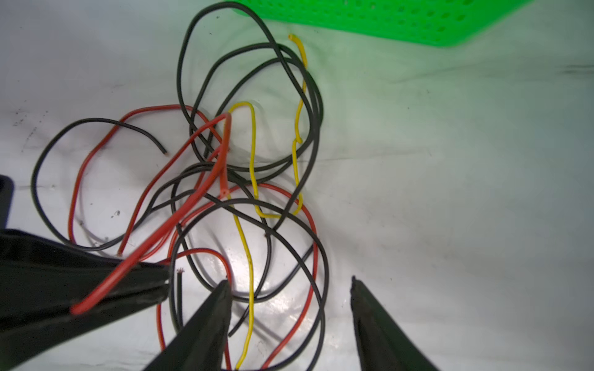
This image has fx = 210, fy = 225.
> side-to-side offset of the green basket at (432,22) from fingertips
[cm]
right by 7.8
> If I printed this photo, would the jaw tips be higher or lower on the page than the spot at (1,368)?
higher
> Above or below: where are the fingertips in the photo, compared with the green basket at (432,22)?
below
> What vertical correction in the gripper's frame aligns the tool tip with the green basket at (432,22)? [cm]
up by 10.9
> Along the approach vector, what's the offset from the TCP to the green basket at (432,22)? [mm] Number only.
78
